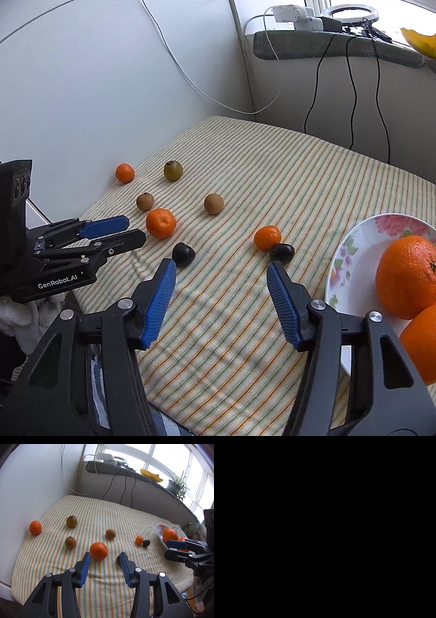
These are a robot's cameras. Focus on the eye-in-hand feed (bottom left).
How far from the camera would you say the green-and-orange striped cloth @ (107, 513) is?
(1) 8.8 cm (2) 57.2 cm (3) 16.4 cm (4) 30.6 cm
4
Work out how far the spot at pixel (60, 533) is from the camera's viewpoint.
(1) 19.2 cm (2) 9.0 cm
1
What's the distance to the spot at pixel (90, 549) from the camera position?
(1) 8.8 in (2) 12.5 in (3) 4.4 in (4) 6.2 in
4
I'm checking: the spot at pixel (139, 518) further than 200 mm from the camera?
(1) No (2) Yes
2
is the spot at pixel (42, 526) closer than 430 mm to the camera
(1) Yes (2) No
1
